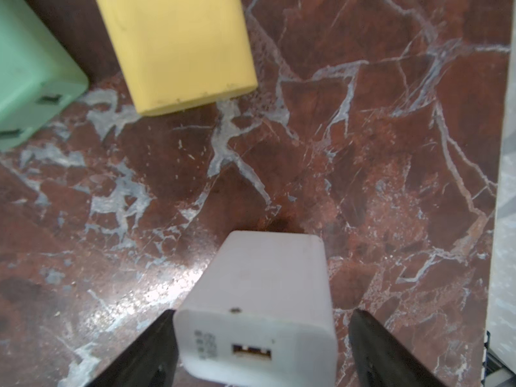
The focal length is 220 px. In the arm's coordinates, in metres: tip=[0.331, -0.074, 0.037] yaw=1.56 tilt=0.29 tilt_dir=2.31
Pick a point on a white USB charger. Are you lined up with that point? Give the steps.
White USB charger: at (256, 302)
Going straight down, the gripper lands at: (254, 273)
Offset right in the image ≈ -0.007 m
Offset up in the image ≈ 0.026 m (as if seen from straight overhead; perspective puts the point's pixel below the landing spot)
Image right, in the arm's axes = (cos(yaw), sin(yaw)) = (cos(1.56), sin(1.56)) = (0.011, 1.000)
Image up, in the arm's axes = (-sin(yaw), cos(yaw)) = (-1.000, 0.011)
Move = offset right × image right + offset up × image up = -0.007 × (0.011, 1.000) + 0.026 × (-1.000, 0.011) = (-0.026, -0.007) m
Goal = tip + move = (0.331, -0.074) + (-0.026, -0.007) = (0.305, -0.081) m
Distance to move = √((-0.026)² + (-0.007)²) = 0.027 m
Lined up (within 0.02 m)? 0.027 ≥ 0.02, so no
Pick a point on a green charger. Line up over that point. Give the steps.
Green charger: at (5, 84)
Going straight down, the gripper lands at: (254, 273)
Offset right in the image ≈ -0.074 m
Offset up in the image ≈ 0.086 m
Image right, in the arm's axes = (cos(yaw), sin(yaw)) = (cos(1.56), sin(1.56)) = (0.011, 1.000)
Image up, in the arm's axes = (-sin(yaw), cos(yaw)) = (-1.000, 0.011)
Move = offset right × image right + offset up × image up = -0.074 × (0.011, 1.000) + 0.086 × (-1.000, 0.011) = (-0.087, -0.073) m
Goal = tip + move = (0.331, -0.074) + (-0.087, -0.073) = (0.244, -0.147) m
Distance to move = √((-0.087)² + (-0.073)²) = 0.114 m
Lined up before the move (within 0.02 m)? 0.114 ≥ 0.02, so no
